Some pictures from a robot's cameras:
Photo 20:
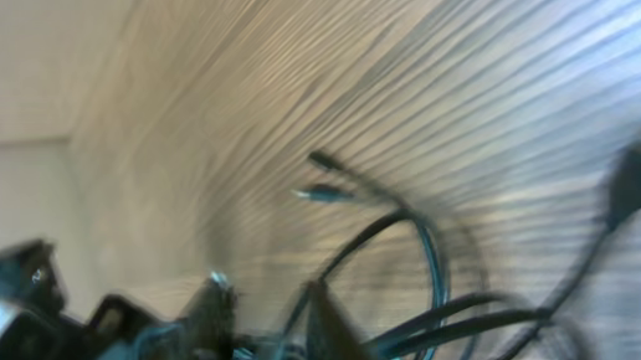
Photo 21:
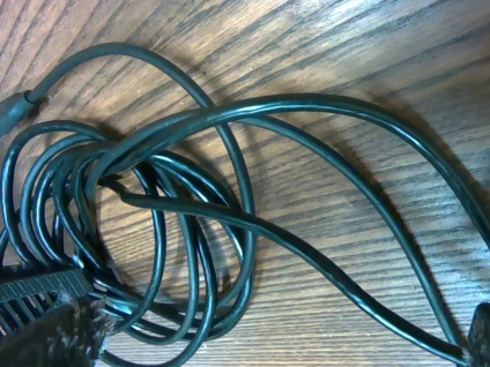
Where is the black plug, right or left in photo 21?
Left.

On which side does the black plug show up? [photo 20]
Right.

